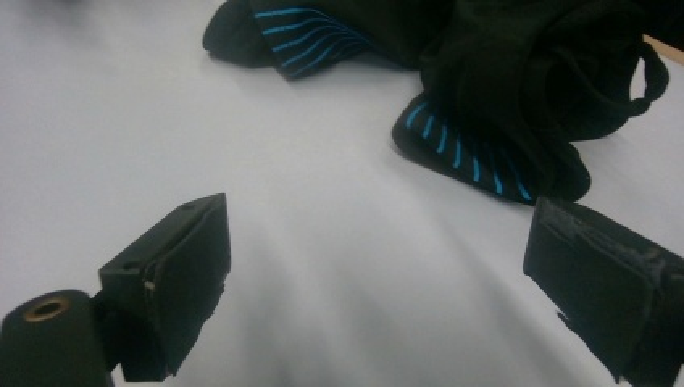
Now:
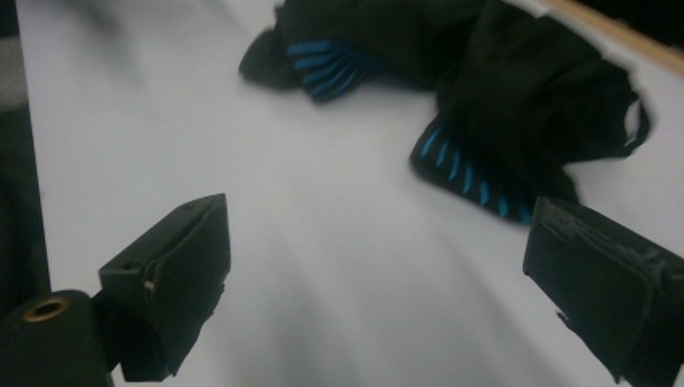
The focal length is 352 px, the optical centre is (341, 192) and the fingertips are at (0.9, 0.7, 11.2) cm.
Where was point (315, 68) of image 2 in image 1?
[286, 38]
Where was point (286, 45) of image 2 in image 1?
[253, 11]
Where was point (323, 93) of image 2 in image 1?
[297, 65]
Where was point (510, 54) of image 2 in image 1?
[502, 6]
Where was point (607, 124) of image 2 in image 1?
[615, 83]
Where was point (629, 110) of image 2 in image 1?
[636, 68]
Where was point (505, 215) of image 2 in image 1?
[501, 193]
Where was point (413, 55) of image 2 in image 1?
[395, 25]
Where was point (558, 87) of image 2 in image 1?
[561, 32]
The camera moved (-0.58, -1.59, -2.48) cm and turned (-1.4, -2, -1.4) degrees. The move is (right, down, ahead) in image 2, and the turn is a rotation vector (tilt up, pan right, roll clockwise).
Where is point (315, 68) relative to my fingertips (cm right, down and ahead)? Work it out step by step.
In image 1: (286, 38)
Lens distortion: small
Corrected for the turn = (286, 38) rotated by (1.4, 2, 1.4) degrees = (302, 27)
Disparity in y = 27 − 68 = -41 px
Pixels from centre = 27 − 192 = -165 px
Depth = (focal length × move down − pixels from centre × move ahead) ÷ disparity = (352 × (-1.59) − (-165) × (-2.48)) ÷ (-41) = (-559.68 − 409.2) ÷ (-41) = -968.88 ÷ (-41) = 23.6 cm
Right of the camera = (x − centre x) × depth ÷ focal length = (315 − 341) × 23.6 ÷ 352 = -1.7 cm
Down from the camera = (y − centre y) × depth ÷ focal length = (68 − 192) × 23.6 ÷ 352 = -8.3 cm
Offset = (right, down, depth) − fingertips = (-1.7, -8.3, 23.6) − (0.9, 0.7, 11.2) = (-2.6, -9.0, 12.4) cm
Is that point where the fingertips would close? no
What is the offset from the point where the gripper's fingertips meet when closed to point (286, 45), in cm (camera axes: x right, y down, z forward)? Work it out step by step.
In image 1: (253, 11)
Lens distortion: small
Corrected for the turn = (253, 11) rotated by (1.4, 2, 1.4) degrees = (269, 0)
Disparity in y = 0 − 45 = -45 px
Pixels from centre = 0 − 192 = -192 px
Depth = (focal length × move down − pixels from centre × move ahead) ÷ disparity = (352 × (-1.59) − (-192) × (-2.48)) ÷ (-45) = (-559.68 − 476.16) ÷ (-45) = -1035.84 ÷ (-45) = 23.0 cm
Right of the camera = (x − centre x) × depth ÷ focal length = (286 − 341) × 23.0 ÷ 352 = -3.6 cm
Down from the camera = (y − centre y) × depth ÷ focal length = (45 − 192) × 23.0 ÷ 352 = -9.6 cm
Offset = (right, down, depth) − fingertips = (-3.6, -9.6, 23.0) − (0.9, 0.7, 11.2) = (-4.5, -10.3, 11.8) cm
Is that point where the fingertips would close? no
